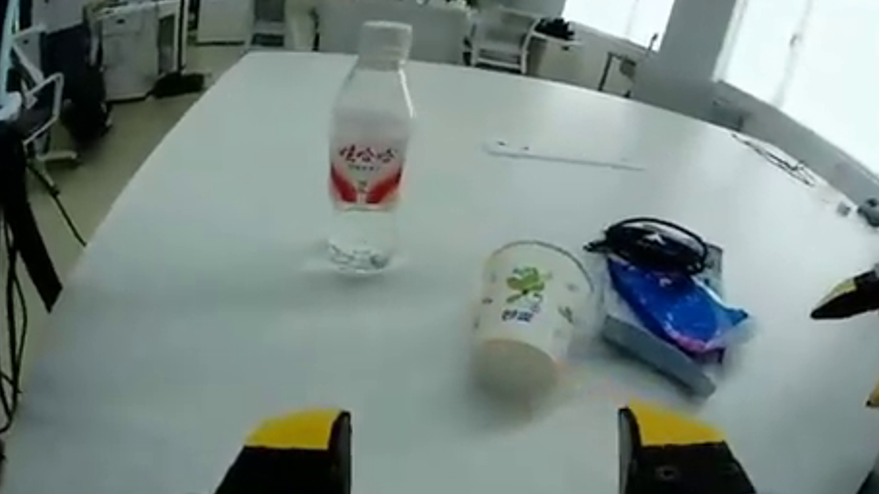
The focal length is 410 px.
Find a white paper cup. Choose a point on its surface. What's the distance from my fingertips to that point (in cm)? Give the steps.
Where the fingertips would meet: at (479, 392), depth ≈ 12.4 cm
White paper cup: at (537, 287), depth ≈ 23.3 cm
Forward = object depth - fingertip depth = 23.3 - 12.4 = 10.9 cm
Right of the fingertips ≈ 3.1 cm
Down from the fingertips ≈ -2.0 cm
Total distance = √(forward² + right² + down²) = √(10.9² + 3.1² + (-2.0)²) = 11.5 cm
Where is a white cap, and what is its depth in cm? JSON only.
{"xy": [386, 39], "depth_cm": 21.0}
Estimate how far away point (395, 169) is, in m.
0.25
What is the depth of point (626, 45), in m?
3.33
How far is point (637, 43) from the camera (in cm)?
330.0
